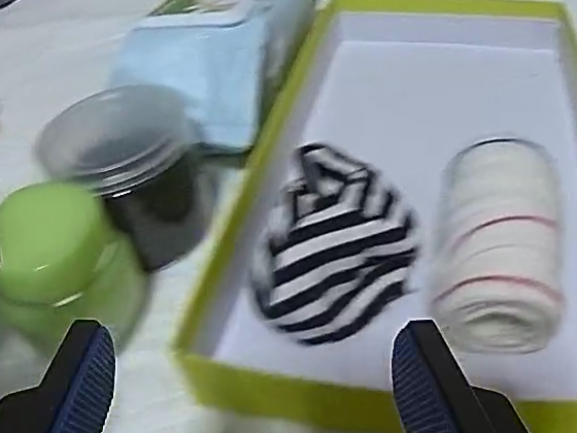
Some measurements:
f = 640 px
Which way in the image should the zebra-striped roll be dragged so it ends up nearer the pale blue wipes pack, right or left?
left
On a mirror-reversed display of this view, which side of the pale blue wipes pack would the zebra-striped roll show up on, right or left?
left
